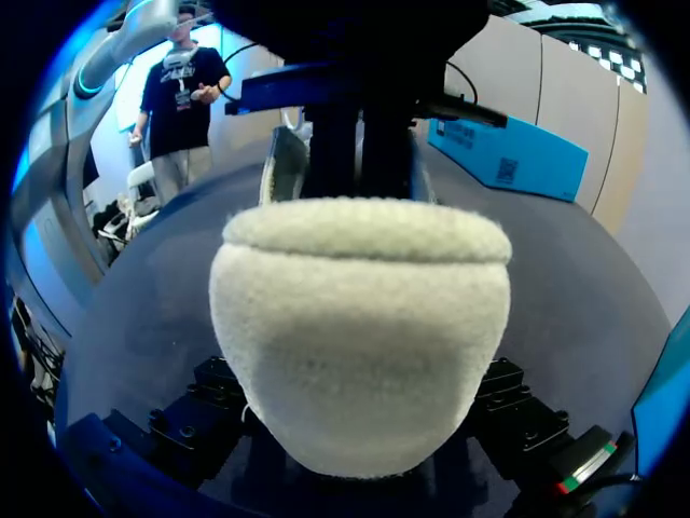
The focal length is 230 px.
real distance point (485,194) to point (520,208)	6.4 centimetres.
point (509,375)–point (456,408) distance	3.1 centimetres.
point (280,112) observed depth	149.3 centimetres.
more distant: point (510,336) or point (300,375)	Point (510,336).
